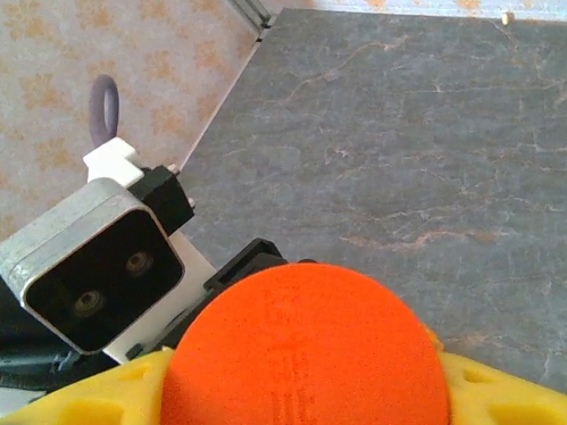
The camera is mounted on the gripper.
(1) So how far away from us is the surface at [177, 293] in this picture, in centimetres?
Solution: 18.1 centimetres
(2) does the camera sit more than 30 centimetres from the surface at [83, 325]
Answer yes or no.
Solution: no
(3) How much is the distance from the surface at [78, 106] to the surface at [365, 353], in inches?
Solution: 28.9 inches
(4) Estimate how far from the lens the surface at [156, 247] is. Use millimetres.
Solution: 145 millimetres
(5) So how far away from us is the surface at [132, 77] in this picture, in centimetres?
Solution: 74.3 centimetres
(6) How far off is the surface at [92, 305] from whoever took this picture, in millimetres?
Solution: 138 millimetres
